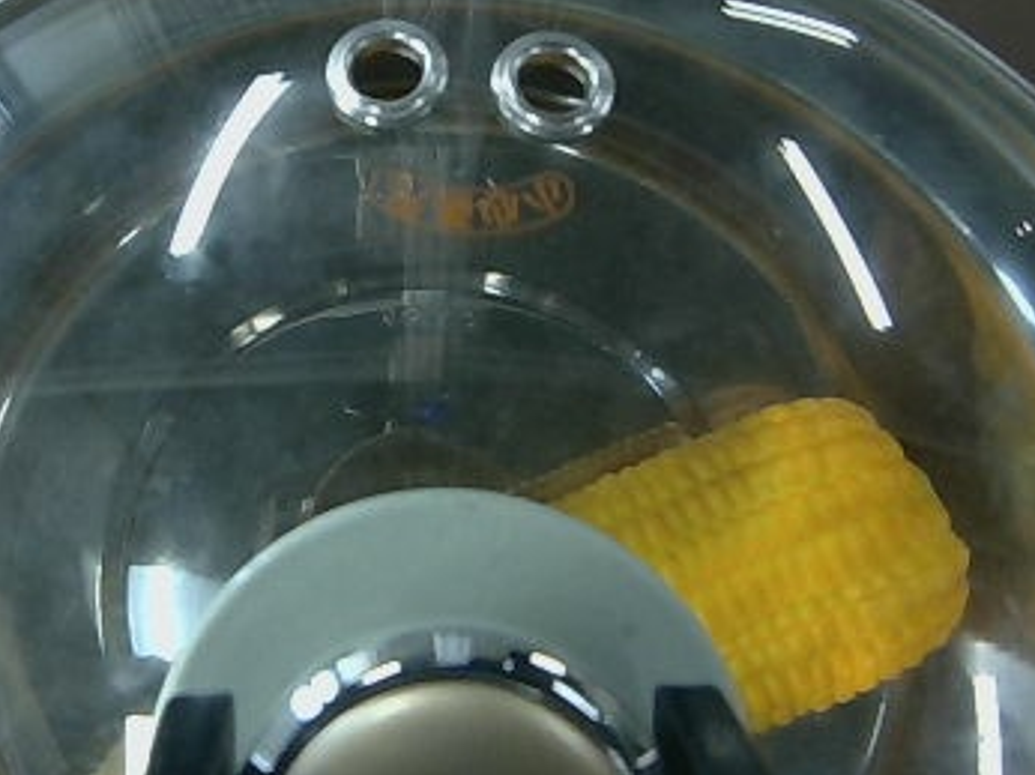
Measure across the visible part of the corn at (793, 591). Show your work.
Physical span ≈ 4.9 cm
Edges: (713, 431), (847, 699)
Span in pixels = sqrt((847 - 713)^2 + (699 - 431)^2) = 300 px
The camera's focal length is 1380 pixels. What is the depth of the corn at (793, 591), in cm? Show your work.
Distance from the camera = focal length * physical span / span in pixels = 1380 * 4.9 / 300 = 22.5 cm
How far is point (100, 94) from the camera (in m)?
0.23
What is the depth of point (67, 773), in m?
0.25
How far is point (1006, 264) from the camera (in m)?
0.21
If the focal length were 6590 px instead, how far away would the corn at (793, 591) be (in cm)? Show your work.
Distance from the camera = focal length * physical span / span in pixels = 6590 * 4.9 / 300 = 107.6 cm
